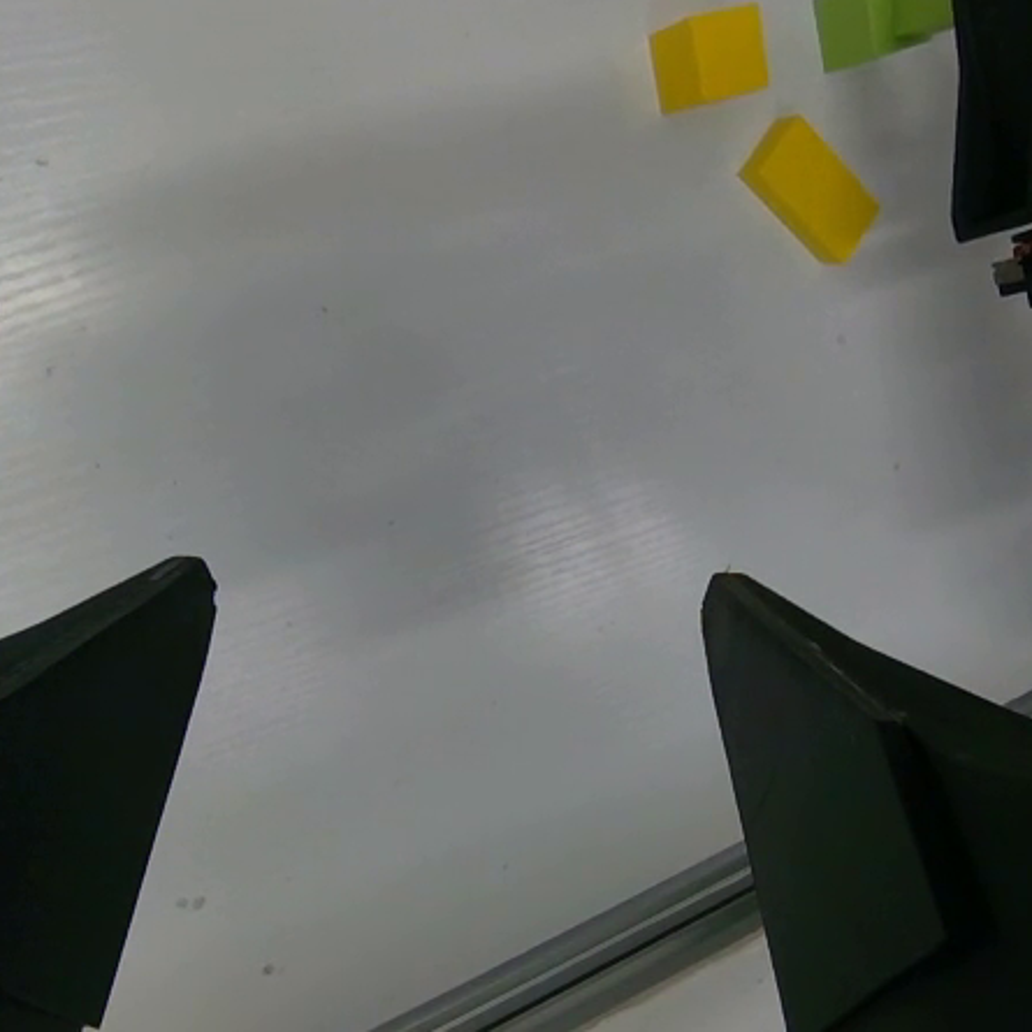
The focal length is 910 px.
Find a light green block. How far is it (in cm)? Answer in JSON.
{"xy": [852, 17], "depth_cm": 30.2}
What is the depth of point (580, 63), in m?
0.29
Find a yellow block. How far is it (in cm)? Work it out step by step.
Location: (801, 179)
Edges: (782, 220), (841, 161)
Apparent size = √((841 − 782)² + (220 − 161)²) = 83 px
Physical size ≈ 2.9 cm
Depth = focal length × physical size ÷ apparent size = 910 × 2.9 ÷ 83 = 31.8 cm
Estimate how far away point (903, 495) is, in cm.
37.4
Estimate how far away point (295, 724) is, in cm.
30.0
